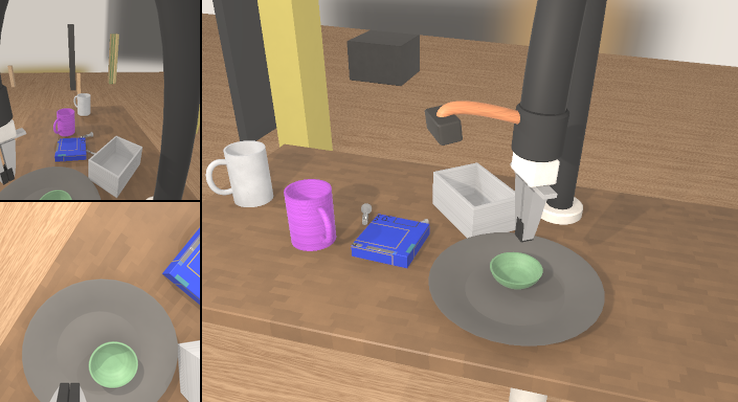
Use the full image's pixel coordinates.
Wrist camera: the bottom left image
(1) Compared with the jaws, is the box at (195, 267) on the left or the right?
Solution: Easy: right.
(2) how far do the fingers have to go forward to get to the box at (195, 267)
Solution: 115 mm or so.
